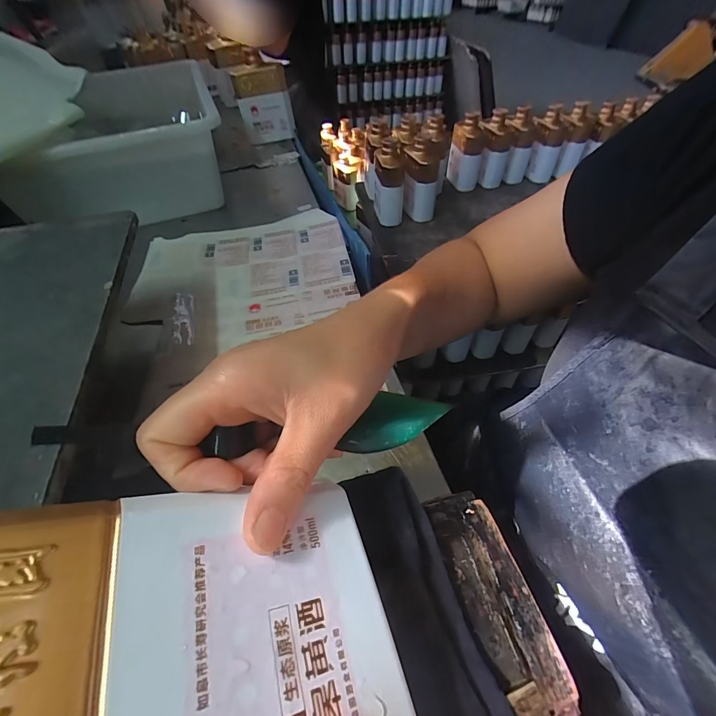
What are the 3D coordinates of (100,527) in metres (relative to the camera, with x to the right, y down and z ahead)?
(-0.082, 0.054, 0.112)

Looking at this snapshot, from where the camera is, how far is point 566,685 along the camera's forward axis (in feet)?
0.521

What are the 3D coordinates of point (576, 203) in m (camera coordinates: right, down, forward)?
(0.154, -0.109, 0.249)

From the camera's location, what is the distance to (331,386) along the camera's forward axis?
154 millimetres

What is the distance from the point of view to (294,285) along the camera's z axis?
1.592ft

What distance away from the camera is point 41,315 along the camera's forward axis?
0.286 metres

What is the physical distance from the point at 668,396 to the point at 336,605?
18.3 cm

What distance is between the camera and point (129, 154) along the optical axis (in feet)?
1.670

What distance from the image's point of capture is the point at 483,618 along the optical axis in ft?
0.618

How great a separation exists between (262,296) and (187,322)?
98 mm

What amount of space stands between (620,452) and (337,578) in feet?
0.531

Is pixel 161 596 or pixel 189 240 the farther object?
pixel 189 240

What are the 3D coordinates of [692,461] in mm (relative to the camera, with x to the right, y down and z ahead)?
(155, 48, 163)

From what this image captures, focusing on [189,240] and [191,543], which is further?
[189,240]

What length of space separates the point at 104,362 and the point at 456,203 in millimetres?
855

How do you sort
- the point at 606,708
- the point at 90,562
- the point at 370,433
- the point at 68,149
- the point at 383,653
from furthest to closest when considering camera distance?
the point at 68,149
the point at 606,708
the point at 370,433
the point at 383,653
the point at 90,562

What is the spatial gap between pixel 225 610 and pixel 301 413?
0.071 m

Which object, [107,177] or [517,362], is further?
[517,362]

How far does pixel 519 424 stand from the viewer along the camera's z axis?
262 millimetres

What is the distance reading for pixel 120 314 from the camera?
0.455m

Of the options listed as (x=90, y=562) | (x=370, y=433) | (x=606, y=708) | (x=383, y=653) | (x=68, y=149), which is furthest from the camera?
(x=68, y=149)

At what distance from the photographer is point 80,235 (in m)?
0.362

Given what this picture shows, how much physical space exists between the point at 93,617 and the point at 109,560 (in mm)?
15
